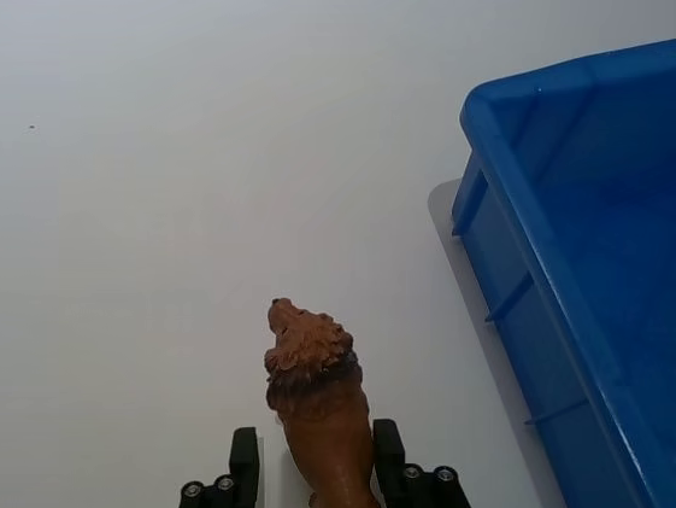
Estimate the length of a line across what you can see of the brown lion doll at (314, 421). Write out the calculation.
Real size ≈ 3.0 cm
Edge pixels: (284, 427), (368, 412)
Size in pixels = √((368 - 284)² + (427 - 412)²) = 85 px
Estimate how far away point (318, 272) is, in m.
0.236
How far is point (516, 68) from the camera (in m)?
0.284
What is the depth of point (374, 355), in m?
0.217
